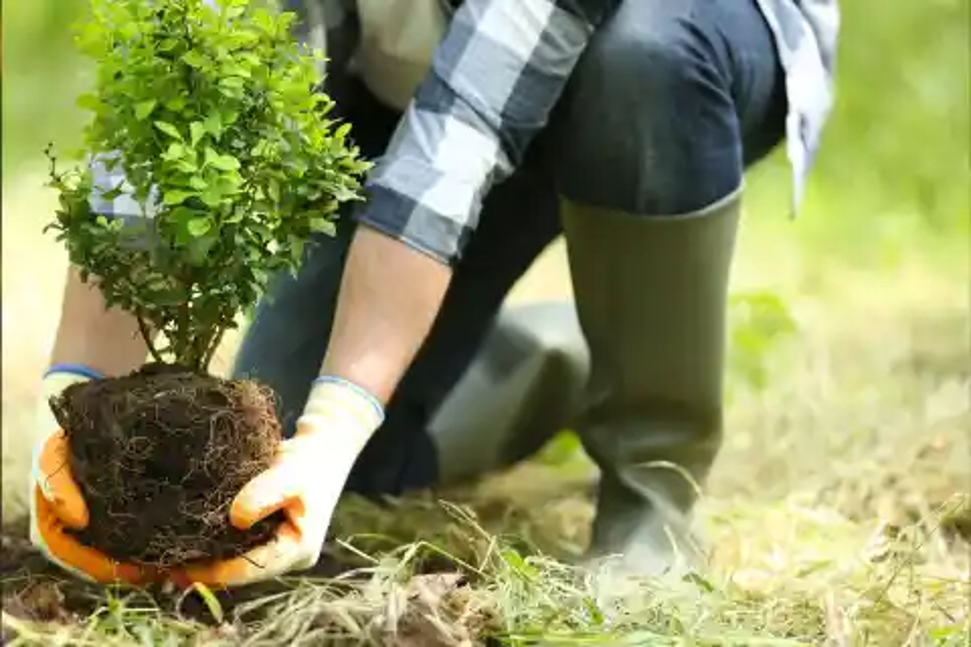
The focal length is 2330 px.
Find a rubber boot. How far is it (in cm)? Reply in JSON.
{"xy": [652, 368], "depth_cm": 256.3}
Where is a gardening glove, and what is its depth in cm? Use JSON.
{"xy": [65, 496], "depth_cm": 208.7}
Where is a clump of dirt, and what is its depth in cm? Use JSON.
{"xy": [168, 461], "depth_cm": 206.6}
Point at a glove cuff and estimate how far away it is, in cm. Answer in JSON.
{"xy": [344, 405], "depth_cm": 217.1}
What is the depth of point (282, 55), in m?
2.065
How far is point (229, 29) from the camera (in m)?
2.031
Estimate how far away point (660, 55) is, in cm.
234.2
